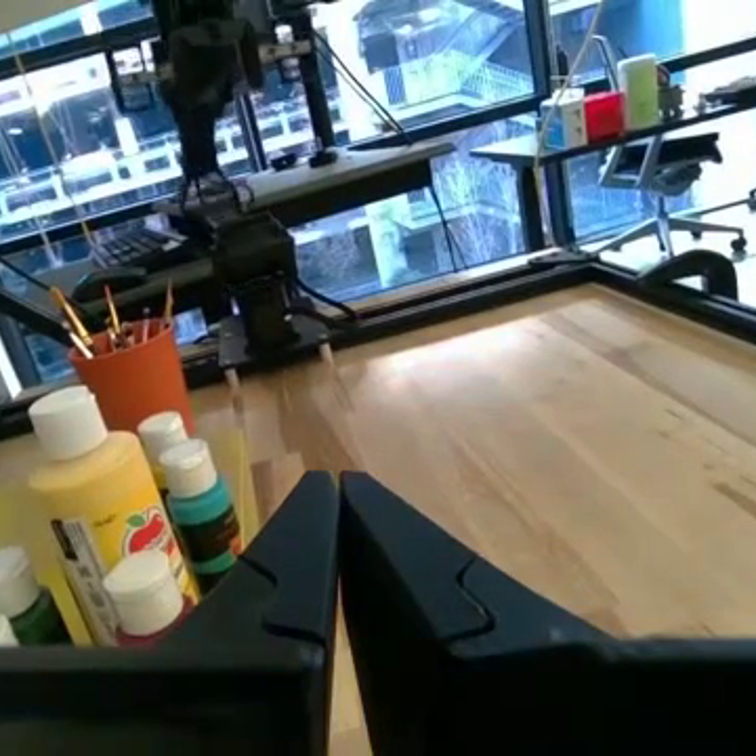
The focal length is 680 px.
(1) Is the white cap at (x=68, y=427) too wide for fingers limited to a 1 cm opening?
Solution: yes
(2) camera frame: the location of the white cap at (x=68, y=427) relative to the large yellow bottle at (x=91, y=484), as left/right, up/down, forward/back distances? Roughly is fine.
Solution: left 1 cm, up 2 cm, forward 0 cm
